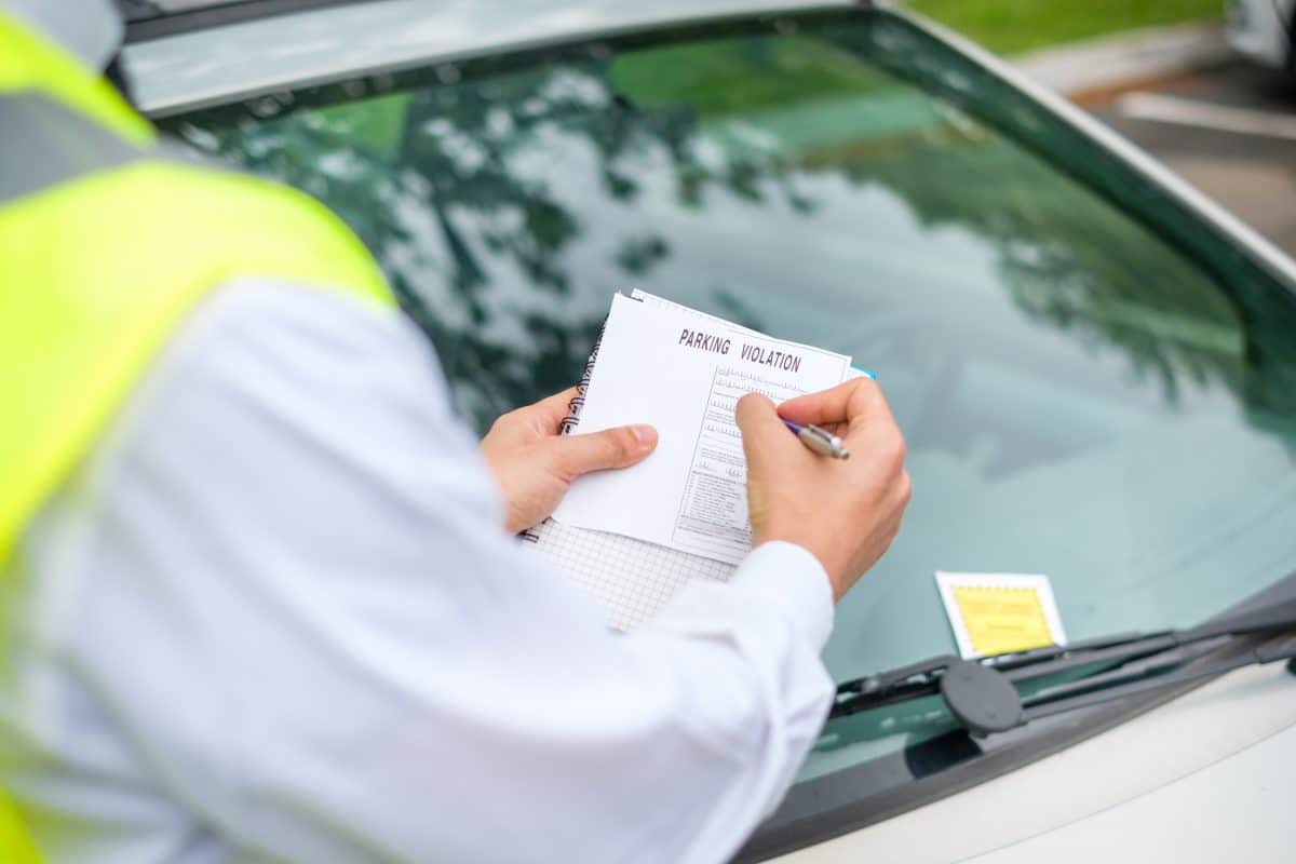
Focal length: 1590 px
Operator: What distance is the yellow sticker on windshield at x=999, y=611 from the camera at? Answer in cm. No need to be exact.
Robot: approximately 122 centimetres
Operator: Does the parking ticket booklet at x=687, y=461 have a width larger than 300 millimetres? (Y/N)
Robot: N
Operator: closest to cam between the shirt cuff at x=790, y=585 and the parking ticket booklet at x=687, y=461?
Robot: the shirt cuff
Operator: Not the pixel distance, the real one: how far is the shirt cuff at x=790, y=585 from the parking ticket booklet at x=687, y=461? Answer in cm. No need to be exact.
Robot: approximately 23 centimetres
